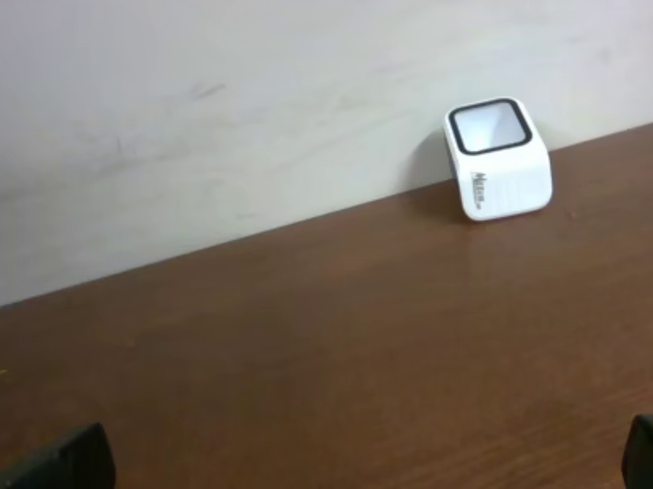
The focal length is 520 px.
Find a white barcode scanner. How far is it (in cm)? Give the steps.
Pixel: (496, 148)
Opposite edges: (454, 168), (544, 148)
Size in the image = sqrt((544 - 454)^2 + (168 - 148)^2) = 92 px
Real size: about 8.8 cm
Distance = focal length * real size / size in the image = 520 * 8.8 / 92 = 49.7 cm
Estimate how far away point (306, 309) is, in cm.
46.3
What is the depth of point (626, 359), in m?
0.331
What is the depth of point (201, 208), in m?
0.608
